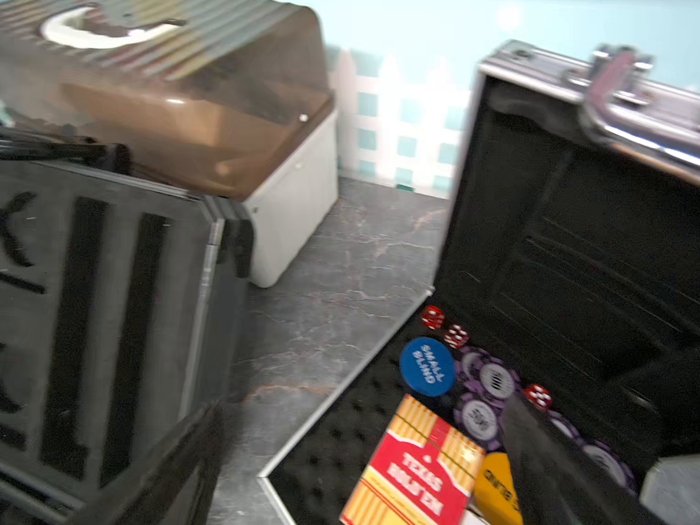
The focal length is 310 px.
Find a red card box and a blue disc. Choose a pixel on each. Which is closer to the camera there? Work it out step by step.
Red card box: at (413, 473), depth: about 22.1 cm
Blue disc: at (427, 367), depth: about 28.0 cm
Depths: 22.1 < 28.0
Closer to the camera: red card box
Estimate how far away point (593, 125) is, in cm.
11.4
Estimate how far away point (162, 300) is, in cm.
20.0
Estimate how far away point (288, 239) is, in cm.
35.4
